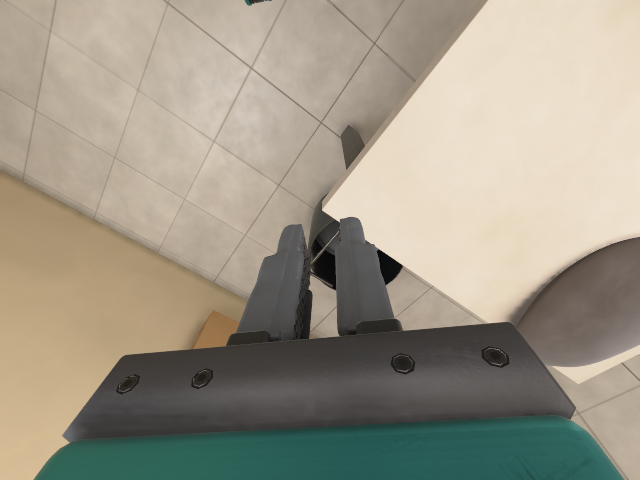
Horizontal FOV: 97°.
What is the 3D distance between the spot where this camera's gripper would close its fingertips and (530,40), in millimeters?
386

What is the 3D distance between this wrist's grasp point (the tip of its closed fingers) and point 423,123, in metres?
0.310

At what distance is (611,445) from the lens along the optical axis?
4.113 feet

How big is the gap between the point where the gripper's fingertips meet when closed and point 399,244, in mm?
348

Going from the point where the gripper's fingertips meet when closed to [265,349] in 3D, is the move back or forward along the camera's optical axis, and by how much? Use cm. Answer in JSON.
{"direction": "back", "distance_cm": 8.7}

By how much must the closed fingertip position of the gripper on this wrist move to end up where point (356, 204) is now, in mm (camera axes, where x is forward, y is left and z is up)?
(289, -55, 58)

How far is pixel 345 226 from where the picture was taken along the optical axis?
13.6cm

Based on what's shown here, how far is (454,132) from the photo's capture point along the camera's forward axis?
1.266 ft

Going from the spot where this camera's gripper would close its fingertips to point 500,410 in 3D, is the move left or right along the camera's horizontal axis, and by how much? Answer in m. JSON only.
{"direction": "right", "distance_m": 0.028}

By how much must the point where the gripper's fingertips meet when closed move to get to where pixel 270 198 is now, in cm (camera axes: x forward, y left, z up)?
(105.8, 21.5, 18.0)

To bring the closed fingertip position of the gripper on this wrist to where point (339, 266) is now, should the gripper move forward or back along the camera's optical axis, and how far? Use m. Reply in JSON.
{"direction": "back", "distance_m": 0.044}

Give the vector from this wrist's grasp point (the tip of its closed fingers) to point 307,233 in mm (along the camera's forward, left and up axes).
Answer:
(1137, 60, 32)

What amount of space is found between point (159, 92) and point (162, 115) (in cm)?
7.7

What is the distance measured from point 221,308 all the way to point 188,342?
24.1 centimetres

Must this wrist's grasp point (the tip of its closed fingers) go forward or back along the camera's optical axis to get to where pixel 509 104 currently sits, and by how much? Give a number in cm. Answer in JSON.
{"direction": "forward", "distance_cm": 21.3}

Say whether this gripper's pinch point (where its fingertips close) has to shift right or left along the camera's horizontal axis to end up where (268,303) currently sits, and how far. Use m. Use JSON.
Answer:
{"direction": "left", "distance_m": 0.020}

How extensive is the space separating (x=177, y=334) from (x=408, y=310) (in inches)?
43.49

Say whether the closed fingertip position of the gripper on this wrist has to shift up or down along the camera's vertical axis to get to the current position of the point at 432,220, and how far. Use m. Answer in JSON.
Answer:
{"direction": "up", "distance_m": 0.033}

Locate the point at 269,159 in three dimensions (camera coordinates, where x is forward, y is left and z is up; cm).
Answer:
(113.0, 20.2, 32.2)

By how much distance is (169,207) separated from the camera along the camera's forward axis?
4.097ft
